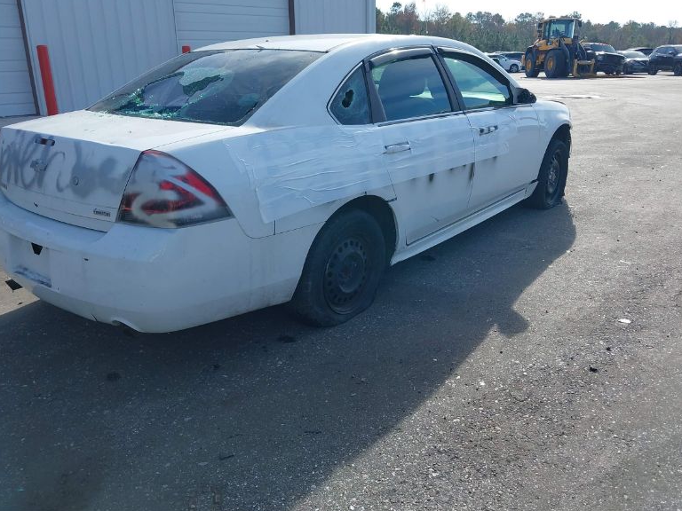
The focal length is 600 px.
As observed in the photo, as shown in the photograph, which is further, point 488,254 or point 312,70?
point 488,254

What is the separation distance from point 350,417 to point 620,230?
12.0 feet

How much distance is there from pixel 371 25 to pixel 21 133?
1312 cm

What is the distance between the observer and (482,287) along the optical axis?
4.13 meters

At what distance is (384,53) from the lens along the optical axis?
3.86 m

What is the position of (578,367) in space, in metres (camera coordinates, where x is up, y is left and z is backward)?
(-0.58, -1.23, -3.12)

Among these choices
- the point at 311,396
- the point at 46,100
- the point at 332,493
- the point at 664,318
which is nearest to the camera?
the point at 332,493

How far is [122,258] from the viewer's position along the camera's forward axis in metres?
2.61

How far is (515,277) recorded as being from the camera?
4320 mm

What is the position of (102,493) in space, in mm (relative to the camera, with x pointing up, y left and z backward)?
(-901, 901, -2299)

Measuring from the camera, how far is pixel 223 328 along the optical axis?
11.8 ft

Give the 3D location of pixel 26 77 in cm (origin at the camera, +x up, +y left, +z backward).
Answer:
(311, 549, -1052)

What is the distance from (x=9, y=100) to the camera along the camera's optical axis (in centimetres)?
1042

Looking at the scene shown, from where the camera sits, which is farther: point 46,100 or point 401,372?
point 46,100

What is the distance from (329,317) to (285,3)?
38.5ft

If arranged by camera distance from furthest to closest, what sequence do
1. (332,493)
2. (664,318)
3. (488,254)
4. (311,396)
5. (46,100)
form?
1. (46,100)
2. (488,254)
3. (664,318)
4. (311,396)
5. (332,493)

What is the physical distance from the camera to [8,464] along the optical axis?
2451 millimetres

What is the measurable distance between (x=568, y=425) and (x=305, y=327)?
154 centimetres

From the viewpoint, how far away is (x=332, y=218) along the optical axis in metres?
3.33

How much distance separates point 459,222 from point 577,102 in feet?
45.2

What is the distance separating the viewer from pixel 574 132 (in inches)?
435

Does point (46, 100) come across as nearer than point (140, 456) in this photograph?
No

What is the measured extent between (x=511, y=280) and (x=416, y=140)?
125 cm
